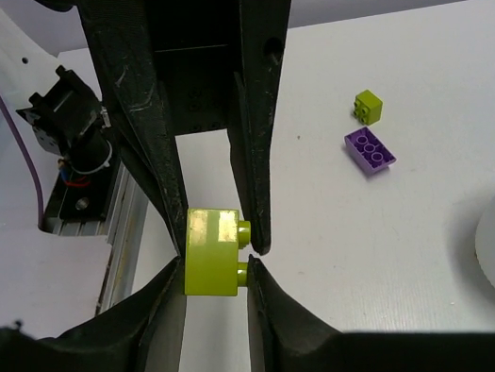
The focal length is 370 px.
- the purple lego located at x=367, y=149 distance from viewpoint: 46.2cm
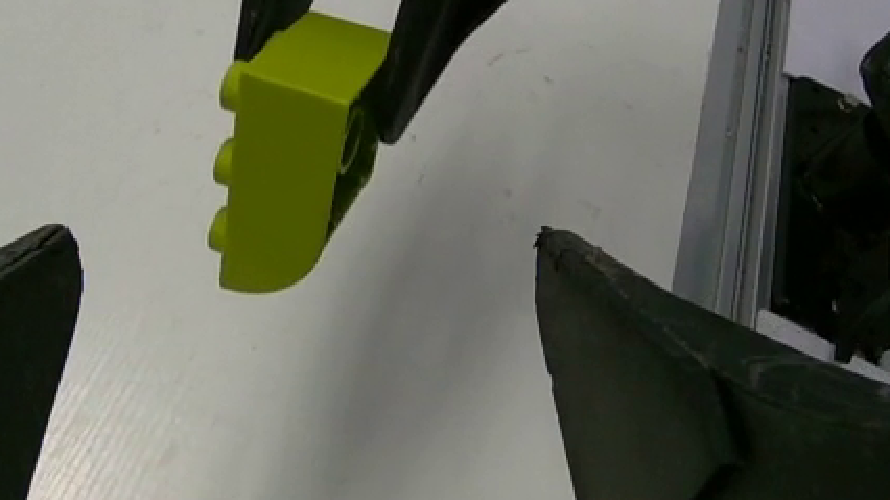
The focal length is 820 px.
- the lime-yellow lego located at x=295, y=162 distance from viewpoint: 14.1cm
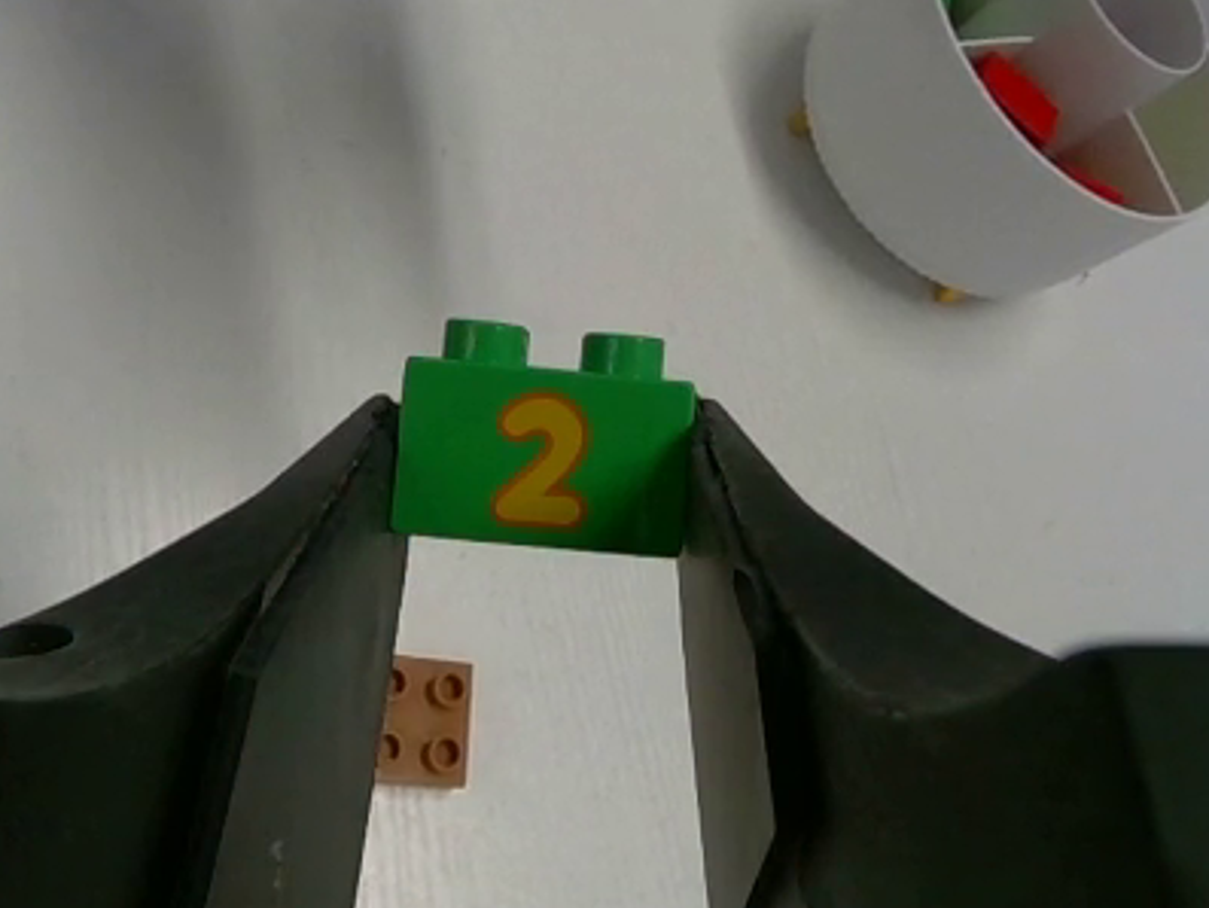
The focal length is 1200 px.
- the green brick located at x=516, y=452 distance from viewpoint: 12.9cm
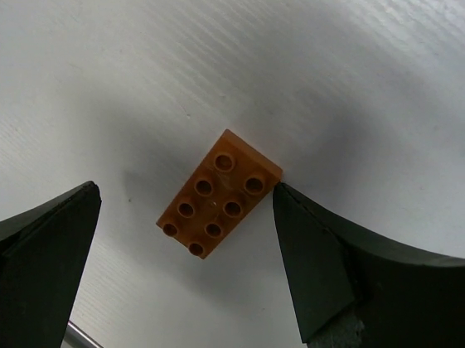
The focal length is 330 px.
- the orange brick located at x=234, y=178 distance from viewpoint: 14.1cm
